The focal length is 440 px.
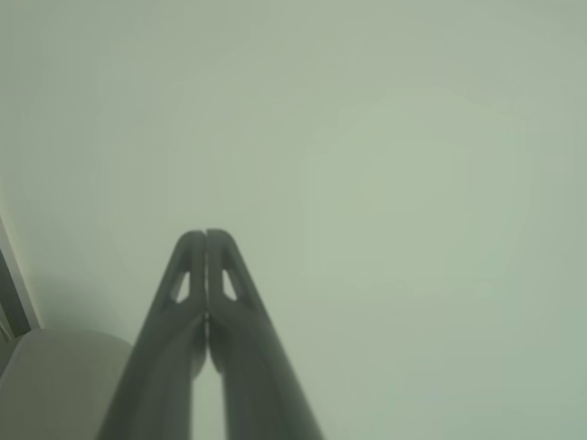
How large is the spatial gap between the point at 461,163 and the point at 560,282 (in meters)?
0.342

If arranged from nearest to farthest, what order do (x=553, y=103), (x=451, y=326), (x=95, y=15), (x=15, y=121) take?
1. (x=95, y=15)
2. (x=15, y=121)
3. (x=553, y=103)
4. (x=451, y=326)

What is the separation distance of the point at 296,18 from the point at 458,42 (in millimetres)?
242

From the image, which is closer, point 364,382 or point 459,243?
point 459,243

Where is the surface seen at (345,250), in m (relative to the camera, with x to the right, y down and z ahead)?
(0.097, 0.057, 0.873)

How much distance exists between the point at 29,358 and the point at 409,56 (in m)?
0.798

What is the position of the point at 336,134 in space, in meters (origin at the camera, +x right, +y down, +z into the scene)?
(0.070, -0.143, 0.749)

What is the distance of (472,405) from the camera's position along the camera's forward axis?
110.2cm

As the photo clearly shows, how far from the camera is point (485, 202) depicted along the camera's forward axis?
2.749 ft

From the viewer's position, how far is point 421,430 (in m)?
1.152

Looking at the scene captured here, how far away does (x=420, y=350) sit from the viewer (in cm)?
101.3

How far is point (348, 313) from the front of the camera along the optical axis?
953 millimetres

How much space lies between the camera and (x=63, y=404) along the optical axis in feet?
2.100

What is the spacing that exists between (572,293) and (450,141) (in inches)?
16.82

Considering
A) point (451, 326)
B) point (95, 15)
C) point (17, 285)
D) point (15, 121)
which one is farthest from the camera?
point (451, 326)

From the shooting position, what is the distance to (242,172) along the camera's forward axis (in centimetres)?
76.9

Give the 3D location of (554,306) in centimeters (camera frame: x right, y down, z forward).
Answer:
(51.1, 17.1, 96.0)

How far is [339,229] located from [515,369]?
537mm

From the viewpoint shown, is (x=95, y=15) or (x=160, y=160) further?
(x=160, y=160)

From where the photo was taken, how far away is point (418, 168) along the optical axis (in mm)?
794

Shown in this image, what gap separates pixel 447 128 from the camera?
0.761 meters

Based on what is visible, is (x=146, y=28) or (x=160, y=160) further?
(x=160, y=160)

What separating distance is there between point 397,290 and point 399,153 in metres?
0.296
